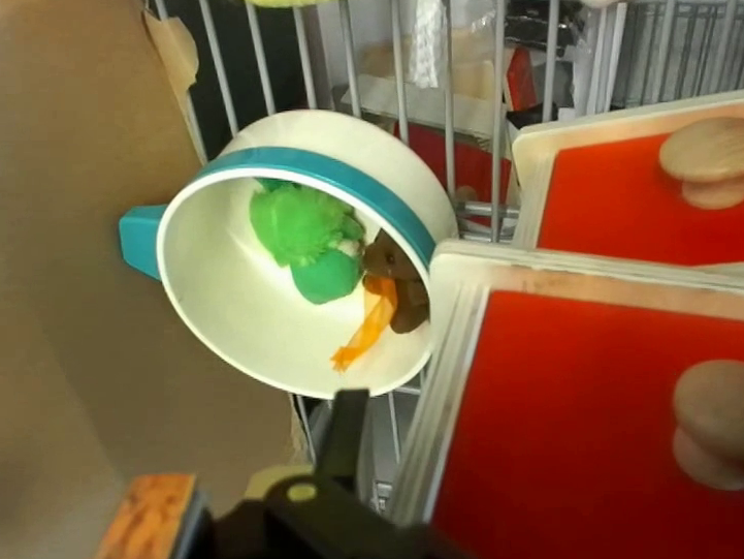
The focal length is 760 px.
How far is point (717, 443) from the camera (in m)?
0.150
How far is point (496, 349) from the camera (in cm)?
19.2
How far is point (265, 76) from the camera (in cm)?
32.2
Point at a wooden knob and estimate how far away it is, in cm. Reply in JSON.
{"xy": [728, 417], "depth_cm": 15.1}
